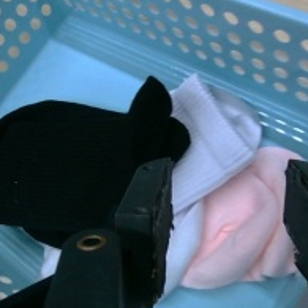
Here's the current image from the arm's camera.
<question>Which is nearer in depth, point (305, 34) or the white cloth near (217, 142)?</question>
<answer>Point (305, 34).</answer>
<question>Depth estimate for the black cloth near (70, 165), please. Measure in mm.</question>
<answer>231 millimeters.</answer>
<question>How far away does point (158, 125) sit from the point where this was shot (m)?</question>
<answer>0.199 meters.</answer>
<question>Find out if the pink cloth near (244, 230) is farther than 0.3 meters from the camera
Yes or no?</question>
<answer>No.</answer>
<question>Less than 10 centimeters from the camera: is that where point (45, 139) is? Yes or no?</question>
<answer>No.</answer>
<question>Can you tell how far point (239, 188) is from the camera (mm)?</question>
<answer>203 millimeters.</answer>
